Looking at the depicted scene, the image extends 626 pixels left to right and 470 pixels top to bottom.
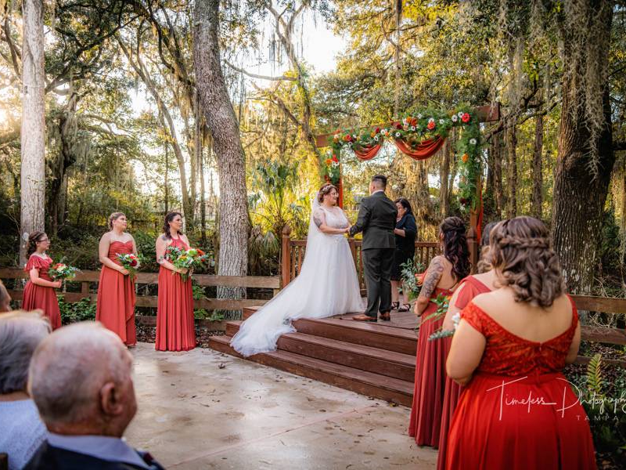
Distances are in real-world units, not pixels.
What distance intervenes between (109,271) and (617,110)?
9400mm

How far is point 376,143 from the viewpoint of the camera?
953cm

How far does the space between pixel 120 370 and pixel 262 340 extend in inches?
229

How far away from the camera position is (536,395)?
194cm

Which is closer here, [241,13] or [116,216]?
[116,216]

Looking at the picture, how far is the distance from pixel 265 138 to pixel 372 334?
975cm

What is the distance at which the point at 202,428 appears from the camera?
439 centimetres

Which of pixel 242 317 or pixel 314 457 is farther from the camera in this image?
pixel 242 317

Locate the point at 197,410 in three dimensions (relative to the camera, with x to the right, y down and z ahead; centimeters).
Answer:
(-118, 180, 486)

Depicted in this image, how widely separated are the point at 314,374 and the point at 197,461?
102 inches

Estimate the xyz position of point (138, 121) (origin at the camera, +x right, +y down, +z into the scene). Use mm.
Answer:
(-6296, -4091, 17183)

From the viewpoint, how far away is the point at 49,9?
11166 millimetres

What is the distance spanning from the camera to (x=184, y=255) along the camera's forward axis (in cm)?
734

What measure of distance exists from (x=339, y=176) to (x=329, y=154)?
0.53 m

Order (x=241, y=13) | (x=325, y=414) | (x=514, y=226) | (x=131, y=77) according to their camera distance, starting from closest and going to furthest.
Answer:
(x=514, y=226)
(x=325, y=414)
(x=241, y=13)
(x=131, y=77)

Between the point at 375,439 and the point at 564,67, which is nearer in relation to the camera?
the point at 375,439

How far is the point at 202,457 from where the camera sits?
148 inches

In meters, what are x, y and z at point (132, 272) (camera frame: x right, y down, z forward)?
(-2.79, 0.57, 7.34)

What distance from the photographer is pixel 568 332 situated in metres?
1.96

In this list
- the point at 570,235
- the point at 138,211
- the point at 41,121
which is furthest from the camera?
the point at 138,211

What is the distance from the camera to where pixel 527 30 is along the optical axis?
588cm

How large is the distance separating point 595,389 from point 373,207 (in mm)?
3302

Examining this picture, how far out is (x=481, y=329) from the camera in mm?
1905
